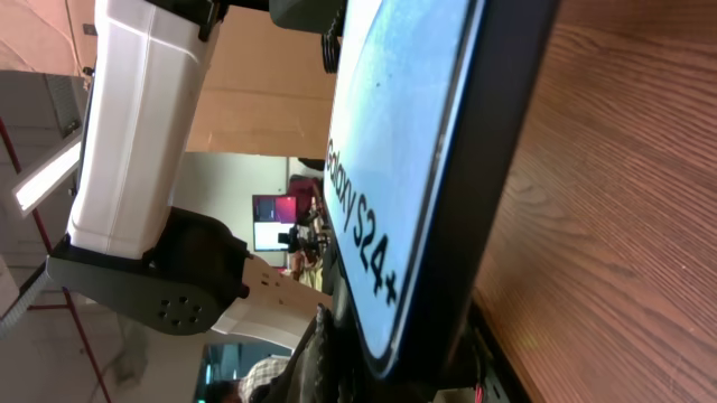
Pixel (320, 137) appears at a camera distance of 83.9 cm.
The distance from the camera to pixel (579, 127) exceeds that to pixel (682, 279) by 9.3 cm.
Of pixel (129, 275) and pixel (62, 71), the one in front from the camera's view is pixel (129, 275).
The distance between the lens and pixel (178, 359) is 392.7 cm.
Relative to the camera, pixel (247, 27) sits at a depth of 71.0 cm.
